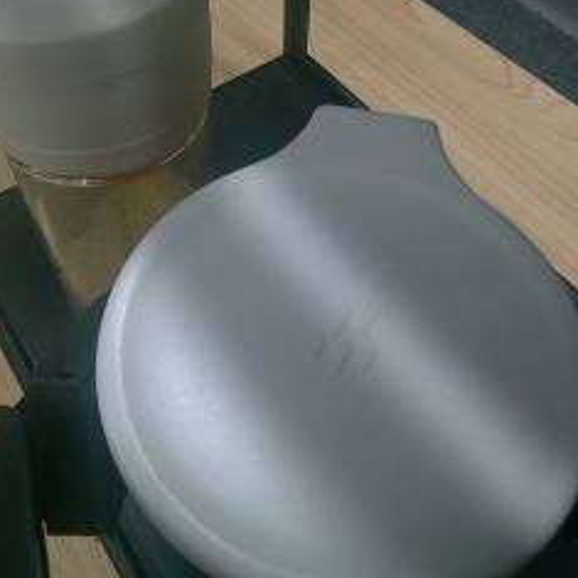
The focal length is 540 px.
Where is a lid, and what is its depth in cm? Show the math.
Location: (348, 367)
Endpoints: (150, 520), (539, 256)
Span in pixels = √((539 - 150)² + (520 - 256)²) = 470 px
Actual span ≈ 6.8 cm
Distance = focal length · actual span / span in pixels = 540 · 6.8 / 470 = 7.8 cm
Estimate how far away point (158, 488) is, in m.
0.068
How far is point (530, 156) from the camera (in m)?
0.316
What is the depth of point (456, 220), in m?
0.085
